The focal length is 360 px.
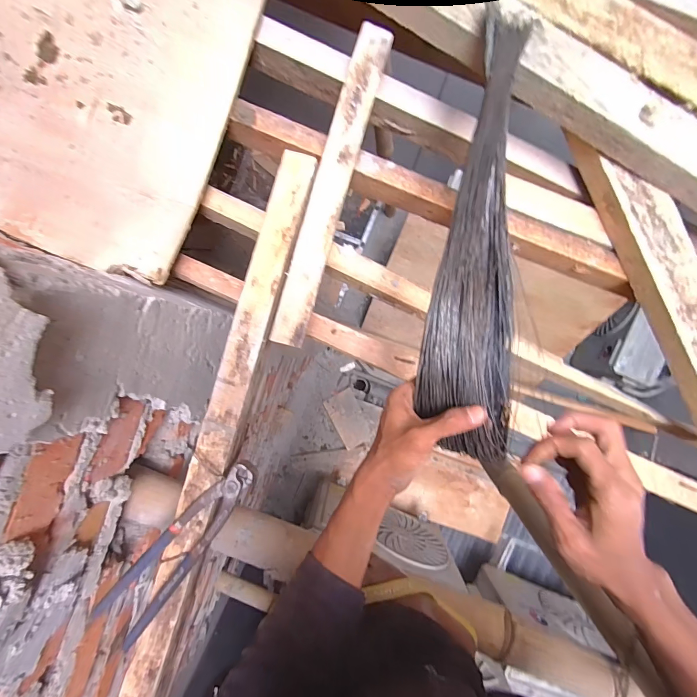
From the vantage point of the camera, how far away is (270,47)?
45.5 centimetres

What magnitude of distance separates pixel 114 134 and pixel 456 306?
45.4 centimetres

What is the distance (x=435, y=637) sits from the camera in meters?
0.382

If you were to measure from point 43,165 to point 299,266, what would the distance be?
34.0cm

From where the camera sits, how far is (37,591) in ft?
1.016

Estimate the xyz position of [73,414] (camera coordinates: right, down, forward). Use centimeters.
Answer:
(-20.4, 4.9, 26.6)

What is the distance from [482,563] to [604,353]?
130.9 centimetres

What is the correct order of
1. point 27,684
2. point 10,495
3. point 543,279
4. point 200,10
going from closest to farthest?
point 10,495
point 27,684
point 200,10
point 543,279

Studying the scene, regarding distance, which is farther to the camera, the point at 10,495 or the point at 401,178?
the point at 401,178

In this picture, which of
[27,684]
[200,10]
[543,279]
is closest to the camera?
[27,684]

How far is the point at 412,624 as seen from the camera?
1.270 ft

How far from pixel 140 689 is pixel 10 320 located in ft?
1.457

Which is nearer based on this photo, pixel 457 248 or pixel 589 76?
pixel 457 248

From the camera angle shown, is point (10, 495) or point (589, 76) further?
point (589, 76)

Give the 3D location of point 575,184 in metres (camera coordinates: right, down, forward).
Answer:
(0.292, -0.212, 0.464)

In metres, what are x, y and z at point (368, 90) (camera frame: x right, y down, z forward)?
(0.022, -0.288, 0.401)

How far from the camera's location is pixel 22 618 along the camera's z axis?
0.988 feet

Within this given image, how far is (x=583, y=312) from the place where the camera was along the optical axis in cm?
185.5

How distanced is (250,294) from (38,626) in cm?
36.2

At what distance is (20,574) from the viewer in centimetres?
26.6

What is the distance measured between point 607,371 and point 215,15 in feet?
7.571

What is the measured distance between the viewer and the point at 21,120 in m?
0.432

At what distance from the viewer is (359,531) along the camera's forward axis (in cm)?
30.7
